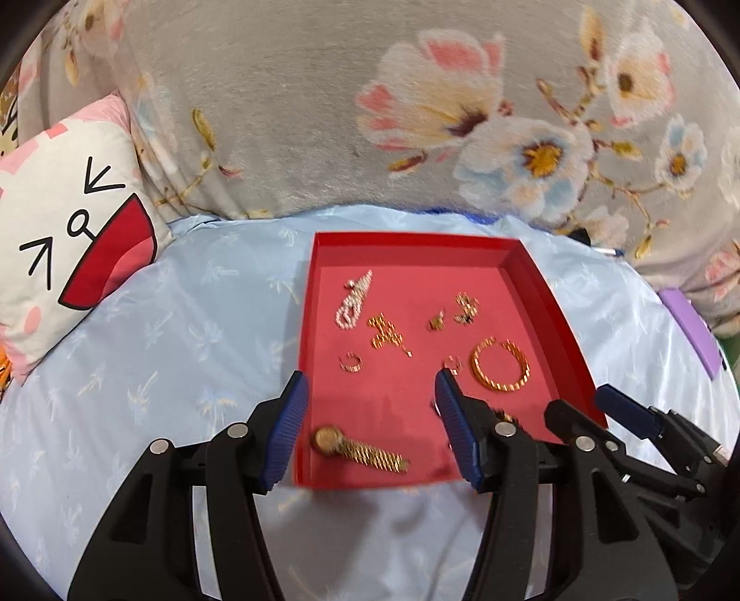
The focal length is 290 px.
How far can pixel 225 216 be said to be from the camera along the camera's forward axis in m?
0.417

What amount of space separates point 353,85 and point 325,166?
0.411ft

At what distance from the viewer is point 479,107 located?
273 mm

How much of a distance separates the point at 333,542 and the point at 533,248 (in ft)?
1.323

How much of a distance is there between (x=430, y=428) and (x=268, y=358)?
15.4cm

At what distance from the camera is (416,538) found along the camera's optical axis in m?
0.144

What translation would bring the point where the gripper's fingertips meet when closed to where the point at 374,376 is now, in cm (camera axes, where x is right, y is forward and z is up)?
(0.4, 10.6, -3.0)

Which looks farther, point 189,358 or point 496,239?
point 496,239

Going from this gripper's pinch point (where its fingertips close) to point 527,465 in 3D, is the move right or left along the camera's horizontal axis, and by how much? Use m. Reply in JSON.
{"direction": "right", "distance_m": 0.040}

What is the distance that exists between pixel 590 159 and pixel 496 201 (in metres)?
0.177

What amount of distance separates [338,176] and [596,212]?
0.446 metres

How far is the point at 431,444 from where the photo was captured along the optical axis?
0.198 metres

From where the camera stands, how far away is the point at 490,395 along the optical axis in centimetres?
22.6

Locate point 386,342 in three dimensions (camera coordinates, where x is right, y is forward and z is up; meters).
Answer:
(0.015, 0.260, -0.039)

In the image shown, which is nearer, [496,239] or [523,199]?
[496,239]

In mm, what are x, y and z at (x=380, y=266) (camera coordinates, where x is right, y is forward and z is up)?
(11, 326, 39)

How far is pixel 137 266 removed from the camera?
11.82 inches

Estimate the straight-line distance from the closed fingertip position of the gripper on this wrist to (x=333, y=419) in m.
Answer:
0.102

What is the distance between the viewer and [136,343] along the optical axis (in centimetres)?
23.6

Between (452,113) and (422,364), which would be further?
(452,113)

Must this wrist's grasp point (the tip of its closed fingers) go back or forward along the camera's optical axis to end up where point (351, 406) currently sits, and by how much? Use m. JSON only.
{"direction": "forward", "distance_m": 0.087}

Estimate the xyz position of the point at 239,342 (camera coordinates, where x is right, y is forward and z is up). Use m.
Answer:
(-0.126, 0.252, -0.041)

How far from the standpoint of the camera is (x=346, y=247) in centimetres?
30.5

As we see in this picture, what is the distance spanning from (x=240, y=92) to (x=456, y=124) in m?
0.276

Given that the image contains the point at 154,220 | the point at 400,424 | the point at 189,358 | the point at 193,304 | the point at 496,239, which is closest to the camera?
the point at 400,424

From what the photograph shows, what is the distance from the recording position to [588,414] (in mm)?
180

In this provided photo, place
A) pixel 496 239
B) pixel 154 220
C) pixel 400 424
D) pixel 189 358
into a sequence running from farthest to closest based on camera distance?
1. pixel 154 220
2. pixel 496 239
3. pixel 189 358
4. pixel 400 424
